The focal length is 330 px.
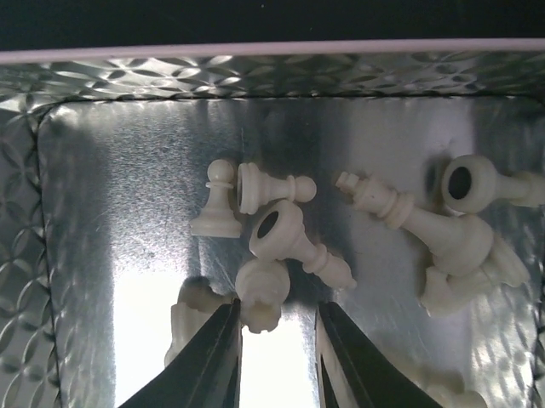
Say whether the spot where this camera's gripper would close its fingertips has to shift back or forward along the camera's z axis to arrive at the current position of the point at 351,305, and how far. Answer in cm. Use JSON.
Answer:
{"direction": "forward", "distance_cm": 2.0}

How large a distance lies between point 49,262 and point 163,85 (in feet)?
0.243

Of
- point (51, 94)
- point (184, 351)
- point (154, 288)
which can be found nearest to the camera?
point (184, 351)

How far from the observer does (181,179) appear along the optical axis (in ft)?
0.363

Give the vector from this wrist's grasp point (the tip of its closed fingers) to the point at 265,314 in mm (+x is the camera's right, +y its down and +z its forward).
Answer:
(-4, -1, 2)

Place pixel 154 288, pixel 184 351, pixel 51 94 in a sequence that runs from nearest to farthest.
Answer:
1. pixel 184 351
2. pixel 51 94
3. pixel 154 288

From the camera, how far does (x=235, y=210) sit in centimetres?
10.9

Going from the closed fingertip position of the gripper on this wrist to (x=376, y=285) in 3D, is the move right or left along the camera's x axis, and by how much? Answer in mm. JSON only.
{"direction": "right", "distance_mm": 34}

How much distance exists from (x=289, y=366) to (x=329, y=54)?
0.103 metres

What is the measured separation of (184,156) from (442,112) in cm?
8.5

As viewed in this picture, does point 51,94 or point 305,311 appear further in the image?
point 305,311

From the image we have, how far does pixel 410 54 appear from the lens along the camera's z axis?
0.067 m

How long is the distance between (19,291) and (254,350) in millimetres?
78

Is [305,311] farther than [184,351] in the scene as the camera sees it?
Yes

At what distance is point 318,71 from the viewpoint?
0.079 meters

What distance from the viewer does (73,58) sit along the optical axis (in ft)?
0.211

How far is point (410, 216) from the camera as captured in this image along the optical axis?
0.100 metres

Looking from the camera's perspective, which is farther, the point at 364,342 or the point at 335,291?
the point at 335,291

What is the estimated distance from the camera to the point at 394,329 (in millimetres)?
117

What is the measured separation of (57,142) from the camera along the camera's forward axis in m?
0.108

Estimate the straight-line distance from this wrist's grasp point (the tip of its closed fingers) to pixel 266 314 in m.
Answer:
0.004

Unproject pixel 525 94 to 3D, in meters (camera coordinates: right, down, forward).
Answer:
(0.082, -0.035, 0.106)

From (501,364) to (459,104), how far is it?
9.3 centimetres

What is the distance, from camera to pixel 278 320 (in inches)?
3.96

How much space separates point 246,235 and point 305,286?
2.7 centimetres

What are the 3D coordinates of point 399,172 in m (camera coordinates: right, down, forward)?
(0.043, -0.011, 0.110)

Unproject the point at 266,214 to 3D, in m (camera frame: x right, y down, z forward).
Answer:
(-0.001, 0.003, 0.105)
